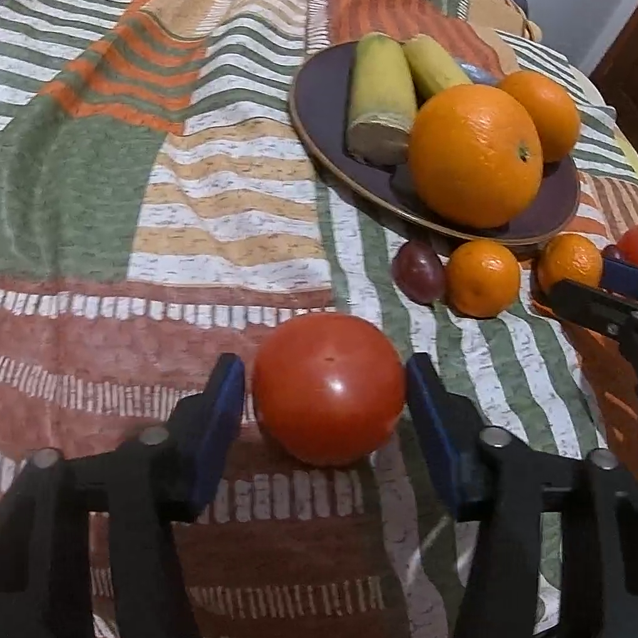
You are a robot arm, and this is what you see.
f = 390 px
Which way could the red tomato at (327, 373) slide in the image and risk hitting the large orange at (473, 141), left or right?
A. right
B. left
A. right
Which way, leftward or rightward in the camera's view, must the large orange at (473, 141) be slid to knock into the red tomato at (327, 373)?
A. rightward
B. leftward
B. leftward
